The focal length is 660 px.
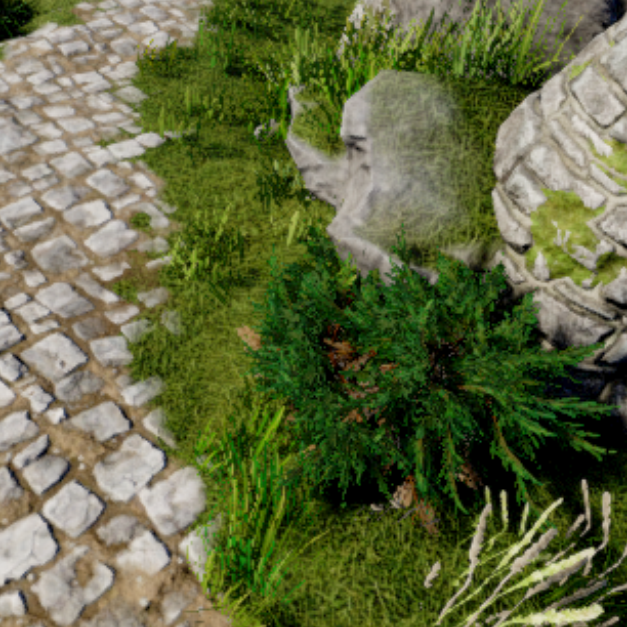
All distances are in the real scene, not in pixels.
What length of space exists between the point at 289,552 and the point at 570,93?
3514 millimetres

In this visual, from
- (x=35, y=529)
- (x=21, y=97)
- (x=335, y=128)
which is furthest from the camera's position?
(x=21, y=97)

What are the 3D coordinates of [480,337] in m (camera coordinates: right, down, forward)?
(0.98, 0.10, 4.20)

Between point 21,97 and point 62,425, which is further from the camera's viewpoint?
point 21,97

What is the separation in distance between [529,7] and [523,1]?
0.08 metres

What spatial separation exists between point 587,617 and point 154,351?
9.62 ft

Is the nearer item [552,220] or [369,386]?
[369,386]

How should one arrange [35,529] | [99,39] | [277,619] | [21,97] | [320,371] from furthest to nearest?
1. [99,39]
2. [21,97]
3. [320,371]
4. [35,529]
5. [277,619]

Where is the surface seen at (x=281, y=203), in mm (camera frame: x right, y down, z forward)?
(-308, -1045, 6028)

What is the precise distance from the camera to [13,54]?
277 inches

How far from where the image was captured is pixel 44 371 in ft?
13.9

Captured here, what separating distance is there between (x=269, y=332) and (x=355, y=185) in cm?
149

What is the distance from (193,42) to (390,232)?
16.3 feet

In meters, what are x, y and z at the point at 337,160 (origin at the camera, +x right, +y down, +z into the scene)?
(0.19, -1.32, 5.49)

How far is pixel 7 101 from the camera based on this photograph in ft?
21.2

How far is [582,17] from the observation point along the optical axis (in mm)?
5670

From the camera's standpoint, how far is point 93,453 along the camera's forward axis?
3960 mm

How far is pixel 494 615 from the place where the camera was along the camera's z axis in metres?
3.94

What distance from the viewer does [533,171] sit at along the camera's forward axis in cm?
474

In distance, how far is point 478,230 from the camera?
16.2 ft

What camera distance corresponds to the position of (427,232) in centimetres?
492

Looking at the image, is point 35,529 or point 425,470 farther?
point 425,470

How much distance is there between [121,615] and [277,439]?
1.33 m
